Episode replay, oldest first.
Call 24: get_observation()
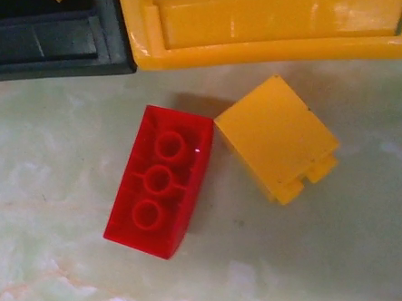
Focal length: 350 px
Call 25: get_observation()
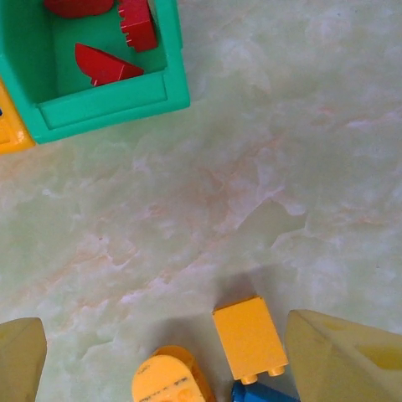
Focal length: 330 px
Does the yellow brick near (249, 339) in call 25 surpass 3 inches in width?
No
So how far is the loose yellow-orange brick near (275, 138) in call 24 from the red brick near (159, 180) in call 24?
2 inches
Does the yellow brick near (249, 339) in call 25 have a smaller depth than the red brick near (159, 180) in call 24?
No
